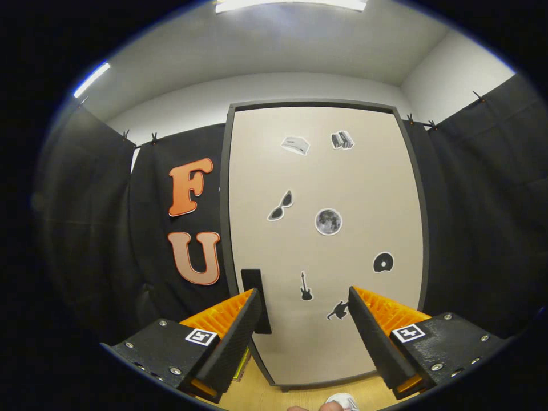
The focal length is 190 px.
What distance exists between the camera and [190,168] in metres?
0.878

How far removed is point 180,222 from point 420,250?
92.4 cm

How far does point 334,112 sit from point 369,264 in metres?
0.328

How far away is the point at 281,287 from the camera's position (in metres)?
0.264

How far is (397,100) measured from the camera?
106.5cm

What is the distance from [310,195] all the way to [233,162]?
0.144m

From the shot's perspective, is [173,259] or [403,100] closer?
[173,259]

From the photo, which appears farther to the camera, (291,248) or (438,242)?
(438,242)

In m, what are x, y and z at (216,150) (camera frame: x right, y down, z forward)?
(-0.301, -0.320, 0.889)

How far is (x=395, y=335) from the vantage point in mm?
51

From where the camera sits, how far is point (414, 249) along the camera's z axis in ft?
0.821

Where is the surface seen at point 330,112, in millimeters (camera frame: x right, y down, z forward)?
(102, -211, 313)

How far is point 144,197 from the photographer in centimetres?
88.9

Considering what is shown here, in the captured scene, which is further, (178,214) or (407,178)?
(178,214)

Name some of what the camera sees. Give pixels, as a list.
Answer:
- black cloth (499,200)
- white ceiling (299,45)

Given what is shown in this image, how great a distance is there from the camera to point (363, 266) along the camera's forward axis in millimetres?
257

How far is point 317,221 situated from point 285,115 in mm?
234

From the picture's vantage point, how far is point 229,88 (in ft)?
3.733
